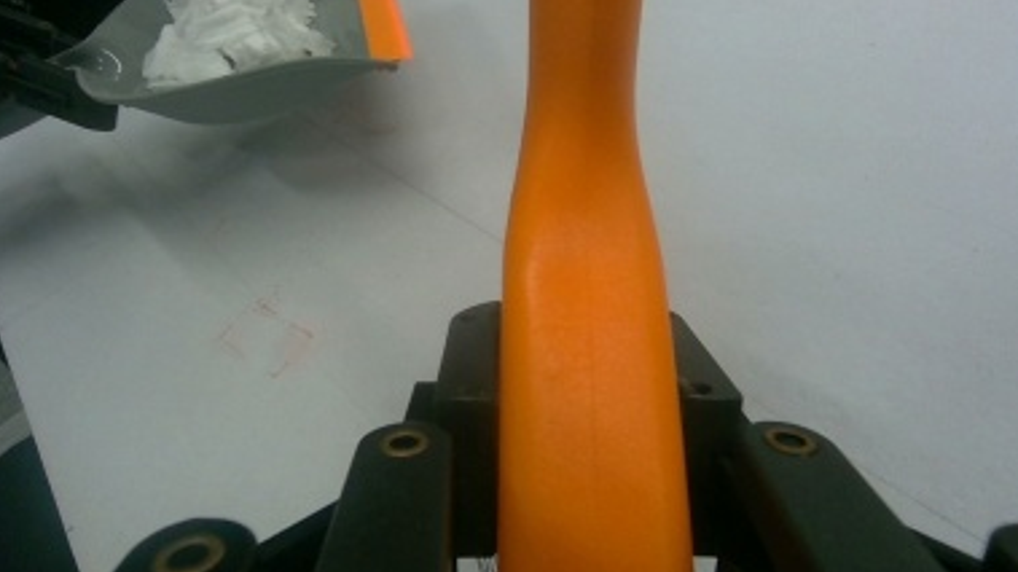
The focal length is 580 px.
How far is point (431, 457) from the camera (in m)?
0.070
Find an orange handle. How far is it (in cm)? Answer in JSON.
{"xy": [594, 546], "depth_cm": 6.6}
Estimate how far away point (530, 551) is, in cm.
6.7
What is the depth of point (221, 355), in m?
0.250
